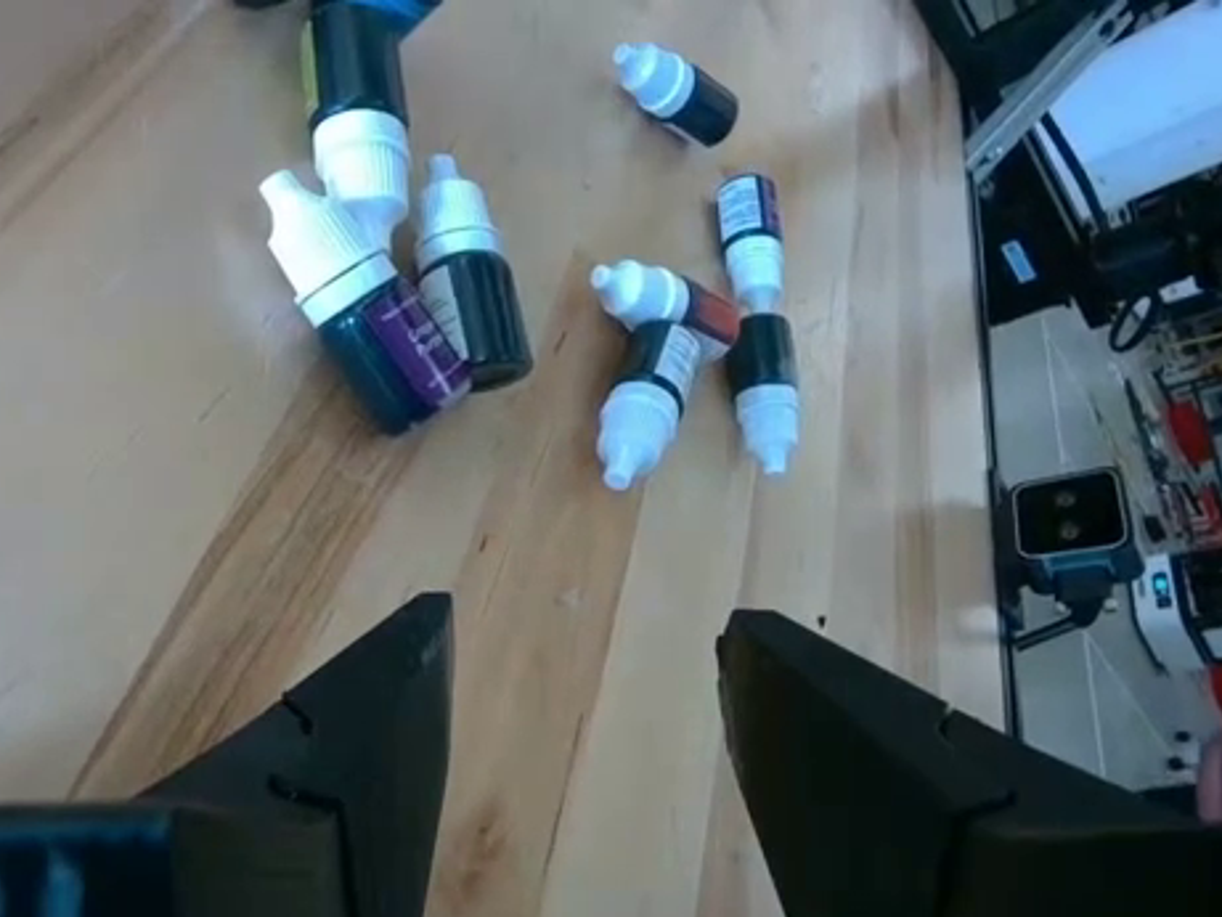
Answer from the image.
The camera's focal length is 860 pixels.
Always grabbing the rightmost remaining item in view, which of the white cap near <359, 136> or the small dark food coloring bottle near <677, 91> gets picked second?

the white cap

If I crop a thin strip at a time from the left side, which of the white cap near <359, 136> or the small dark food coloring bottle near <677, 91> stays in the picture longer?

the small dark food coloring bottle

If a photographer sorted just the white cap near <359, 136> and the small dark food coloring bottle near <677, 91> into near and far layers, would the small dark food coloring bottle near <677, 91> go in the foreground or the background?

the background

Suppose a depth-based mist overlay is applied to the picture. Which of the white cap near <359, 136> or the small dark food coloring bottle near <677, 91> would be hidden more by the mist?

the small dark food coloring bottle

